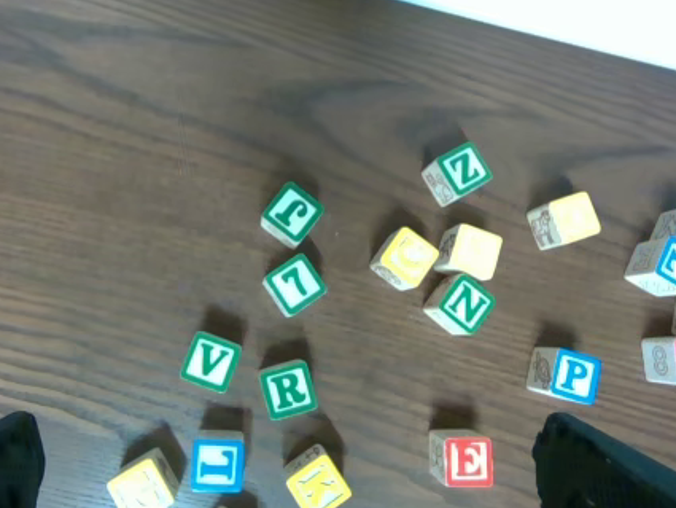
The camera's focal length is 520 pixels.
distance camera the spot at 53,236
333 millimeters.

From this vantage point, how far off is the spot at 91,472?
315 millimeters.

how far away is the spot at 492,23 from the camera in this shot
417 millimeters.

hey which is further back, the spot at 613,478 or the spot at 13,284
The spot at 13,284.

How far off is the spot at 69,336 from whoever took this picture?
325 millimeters.

